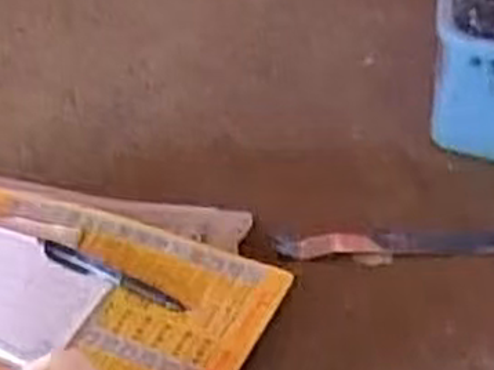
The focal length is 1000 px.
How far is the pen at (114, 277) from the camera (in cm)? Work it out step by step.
Opposite edges: (42, 246), (186, 308)
Real size across the view ≈ 12.0 cm
Size in pixels = √((186 - 42)² + (308 - 246)²) = 157 px
Distance = focal length · real size / size in pixels = 1000 · 12.0 / 157 = 76.4 cm
